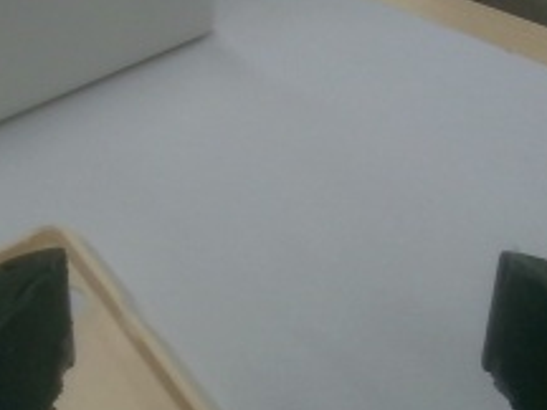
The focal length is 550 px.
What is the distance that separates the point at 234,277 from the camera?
24.5 centimetres

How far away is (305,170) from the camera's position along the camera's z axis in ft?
0.978

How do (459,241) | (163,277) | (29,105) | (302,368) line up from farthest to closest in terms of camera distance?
1. (29,105)
2. (459,241)
3. (163,277)
4. (302,368)

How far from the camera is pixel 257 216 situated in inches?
10.76

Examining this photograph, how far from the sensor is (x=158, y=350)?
21.3 cm

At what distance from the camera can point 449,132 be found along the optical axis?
32.6cm

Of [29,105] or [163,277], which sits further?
[29,105]

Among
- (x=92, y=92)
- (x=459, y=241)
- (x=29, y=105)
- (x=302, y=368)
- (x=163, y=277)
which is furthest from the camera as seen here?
(x=92, y=92)

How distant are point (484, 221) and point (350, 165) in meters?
0.073

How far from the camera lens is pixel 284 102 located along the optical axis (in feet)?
1.128

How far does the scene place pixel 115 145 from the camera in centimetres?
31.0

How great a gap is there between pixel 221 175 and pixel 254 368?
11.5cm

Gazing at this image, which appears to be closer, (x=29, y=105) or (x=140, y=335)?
(x=140, y=335)

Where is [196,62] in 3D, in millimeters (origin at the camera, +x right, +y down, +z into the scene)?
(-53, -96, 374)

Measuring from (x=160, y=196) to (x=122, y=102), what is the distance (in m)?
0.090

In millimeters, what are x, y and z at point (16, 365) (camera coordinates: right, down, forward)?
(-36, 22, 72)

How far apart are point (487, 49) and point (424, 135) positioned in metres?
0.115

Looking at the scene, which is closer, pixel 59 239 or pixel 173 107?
pixel 59 239

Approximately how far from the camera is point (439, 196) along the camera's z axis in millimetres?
287

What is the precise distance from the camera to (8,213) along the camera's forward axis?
0.879ft

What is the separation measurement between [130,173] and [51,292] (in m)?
0.214

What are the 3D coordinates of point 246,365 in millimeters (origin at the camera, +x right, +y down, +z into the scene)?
(-11, 64, 214)

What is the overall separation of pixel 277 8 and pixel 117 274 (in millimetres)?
270
